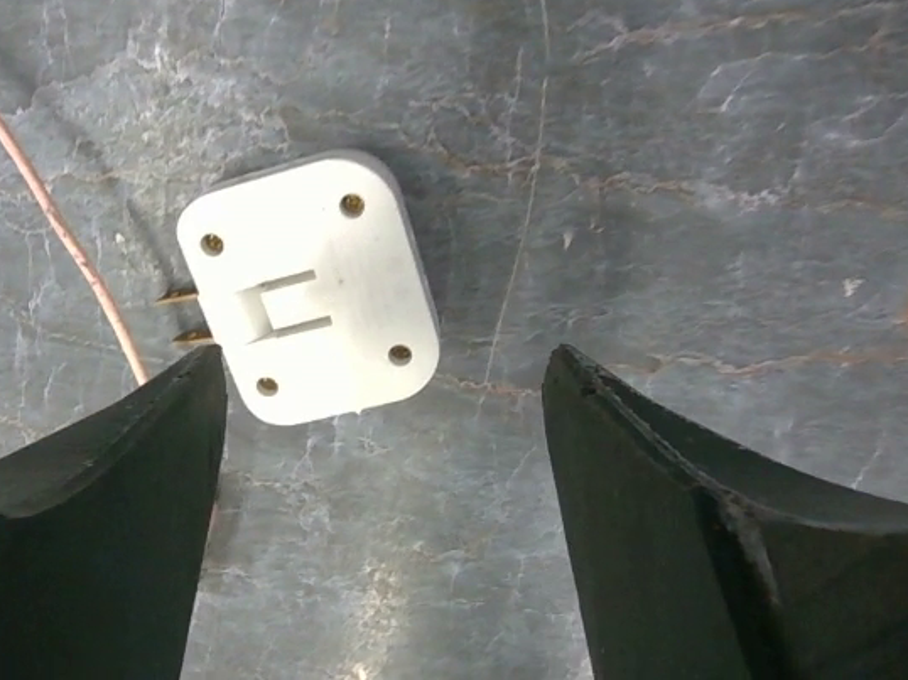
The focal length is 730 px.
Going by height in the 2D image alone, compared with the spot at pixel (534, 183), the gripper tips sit lower.
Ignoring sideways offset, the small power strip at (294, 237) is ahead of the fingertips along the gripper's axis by 1.4 in.
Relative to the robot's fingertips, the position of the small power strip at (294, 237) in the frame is higher.
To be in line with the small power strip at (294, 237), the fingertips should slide 0.9 in to the left.
